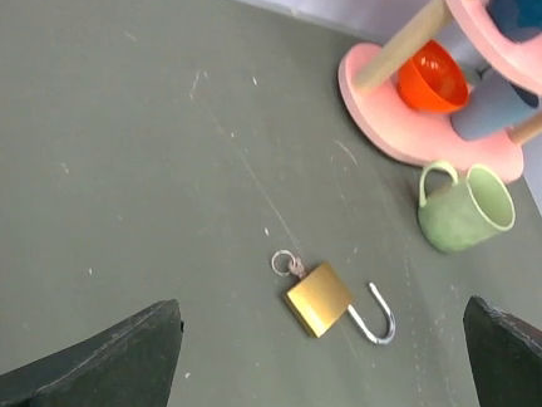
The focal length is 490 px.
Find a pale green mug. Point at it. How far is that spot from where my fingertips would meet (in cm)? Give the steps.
Where the fingertips would meet: at (320, 311), depth ≈ 14.9 cm
Pale green mug: at (468, 207), depth ≈ 57.0 cm
Ahead = object depth - fingertip depth = 57.0 - 14.9 = 42.1 cm
Right of the fingertips ≈ 17.5 cm
Down from the fingertips ≈ -6.6 cm
Straight-line distance = √(ahead² + right² + down²) = √(42.1² + 17.5² + (-6.6)²) = 46.1 cm
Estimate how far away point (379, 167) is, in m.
0.631
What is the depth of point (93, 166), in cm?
39.8
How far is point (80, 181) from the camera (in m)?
0.388
